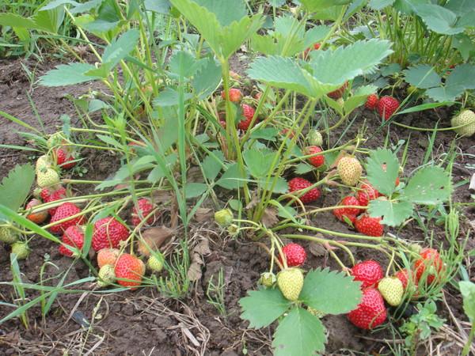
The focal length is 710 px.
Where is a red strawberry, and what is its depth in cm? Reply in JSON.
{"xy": [369, 310], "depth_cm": 63.9}
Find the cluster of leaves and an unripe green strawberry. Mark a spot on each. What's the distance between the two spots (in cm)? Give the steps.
Cluster of leaves: at (404, 194), depth ≈ 65.4 cm
Unripe green strawberry: at (290, 283), depth ≈ 63.0 cm
Gap across the image ≈ 13.2 cm
Depth gap = 65.4 - 63.0 = 2.4 cm
Total distance = sqrt(gap across the image^2 + depth gap^2) = sqrt(13.2^2 + 2.4^2) = 13.4 cm
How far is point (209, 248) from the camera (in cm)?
72.0
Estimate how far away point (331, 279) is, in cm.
62.5
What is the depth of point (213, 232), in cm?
72.9
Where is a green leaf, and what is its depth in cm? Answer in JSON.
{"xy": [348, 61], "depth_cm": 58.8}
